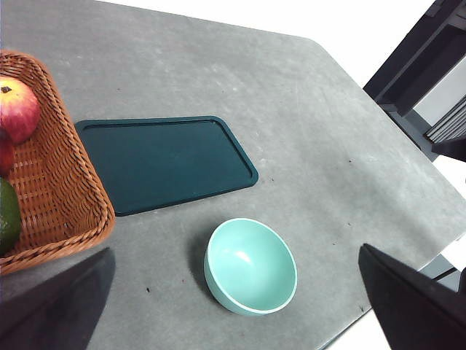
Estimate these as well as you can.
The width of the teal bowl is 11.9 centimeters.
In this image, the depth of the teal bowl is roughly 44.5 centimeters.
